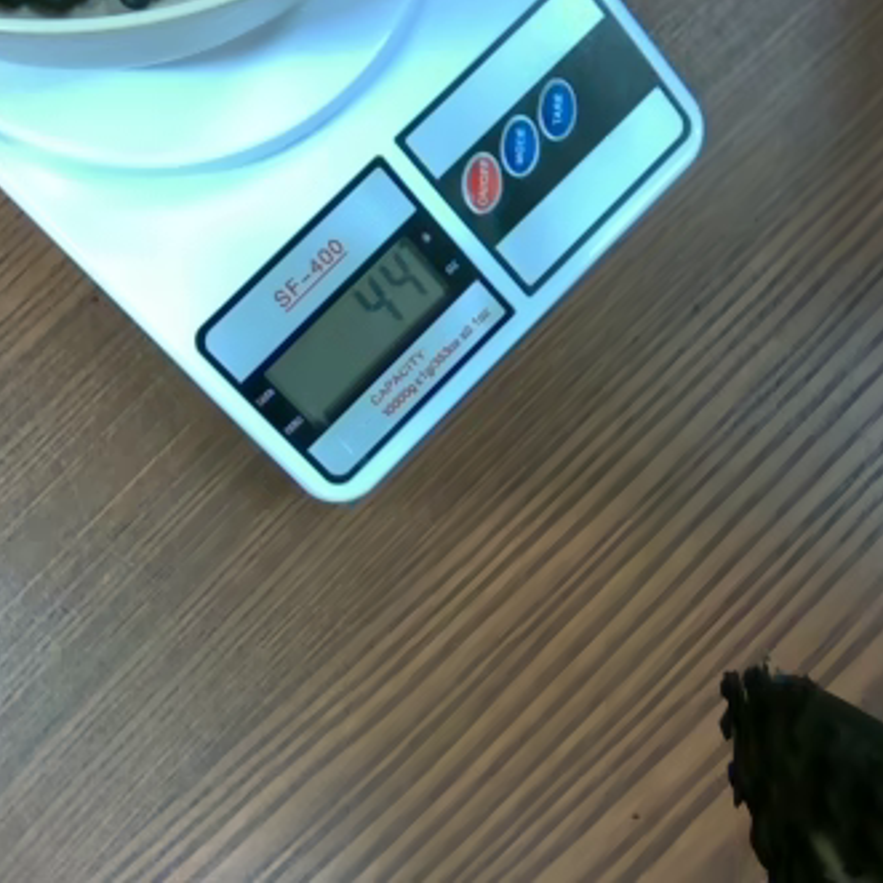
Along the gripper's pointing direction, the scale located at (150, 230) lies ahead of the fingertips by 13.9 cm.
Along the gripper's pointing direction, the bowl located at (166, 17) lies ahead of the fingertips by 7.7 cm.
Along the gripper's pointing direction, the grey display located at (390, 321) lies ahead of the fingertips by 14.3 cm.
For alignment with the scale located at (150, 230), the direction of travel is left.
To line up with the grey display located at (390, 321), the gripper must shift right.
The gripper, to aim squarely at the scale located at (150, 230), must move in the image up.
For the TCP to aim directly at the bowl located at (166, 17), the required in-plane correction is 2.8 cm to the left and 6.7 cm up.
